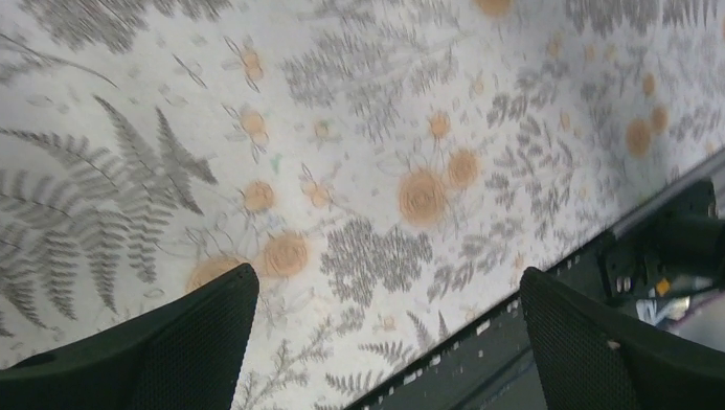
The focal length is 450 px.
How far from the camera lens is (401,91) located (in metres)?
0.311

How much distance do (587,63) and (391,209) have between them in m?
0.237

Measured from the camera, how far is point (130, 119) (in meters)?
0.244

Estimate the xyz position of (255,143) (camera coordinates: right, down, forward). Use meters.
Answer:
(-0.062, -0.036, 0.272)

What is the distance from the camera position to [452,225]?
1.101 feet

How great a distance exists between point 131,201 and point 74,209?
2.5 cm

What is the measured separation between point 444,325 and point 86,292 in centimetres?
23.1

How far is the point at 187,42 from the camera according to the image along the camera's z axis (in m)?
0.254

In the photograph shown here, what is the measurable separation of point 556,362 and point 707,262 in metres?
0.380

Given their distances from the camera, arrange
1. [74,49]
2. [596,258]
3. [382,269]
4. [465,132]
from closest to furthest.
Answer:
[74,49]
[382,269]
[465,132]
[596,258]

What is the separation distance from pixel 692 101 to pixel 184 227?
52.0 centimetres

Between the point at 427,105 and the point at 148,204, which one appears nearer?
the point at 148,204

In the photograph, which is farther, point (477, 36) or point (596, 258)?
point (596, 258)

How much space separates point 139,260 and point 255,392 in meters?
0.105

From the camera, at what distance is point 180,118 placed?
25.4cm

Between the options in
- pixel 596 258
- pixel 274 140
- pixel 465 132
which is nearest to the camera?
pixel 274 140

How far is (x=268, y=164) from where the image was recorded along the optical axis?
0.276 meters

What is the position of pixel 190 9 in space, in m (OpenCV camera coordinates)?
(-0.093, -0.106, 0.254)

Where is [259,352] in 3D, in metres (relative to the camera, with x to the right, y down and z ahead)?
(-0.062, 0.091, 0.278)

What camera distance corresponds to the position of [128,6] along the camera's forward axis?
242 mm

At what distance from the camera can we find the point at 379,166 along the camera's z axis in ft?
1.009

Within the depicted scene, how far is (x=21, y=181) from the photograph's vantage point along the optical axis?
226 mm

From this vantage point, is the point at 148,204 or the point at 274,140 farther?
the point at 274,140
